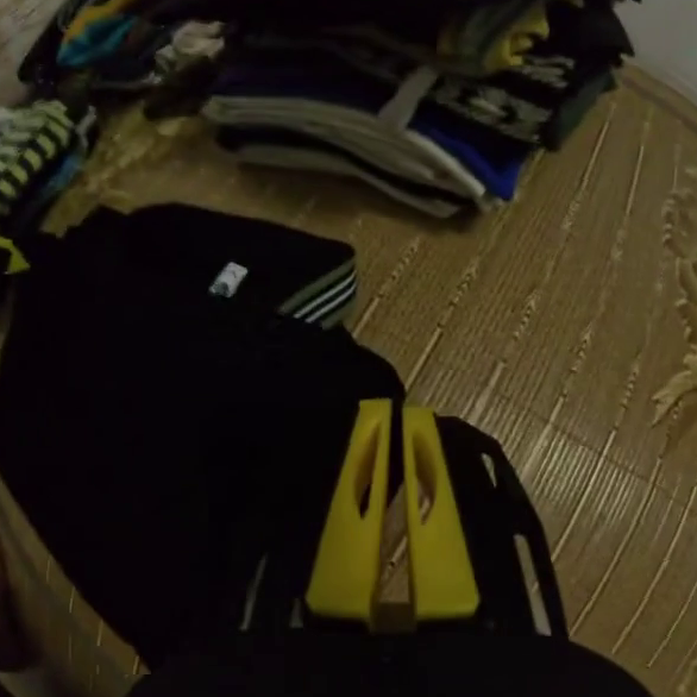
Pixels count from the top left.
Weighing the surface at (x=542, y=420) against the surface at (x=212, y=186) for camera distance, the nearer is the surface at (x=542, y=420).
The scene depth at the surface at (x=297, y=190) is 12 inches.
A straight line from the surface at (x=542, y=420) to the surface at (x=212, y=186) would be 15 inches long.
From the viewpoint of this photo, the surface at (x=648, y=387) is 8 inches away.
The camera sees the surface at (x=609, y=427) at a depth of 8 inches.
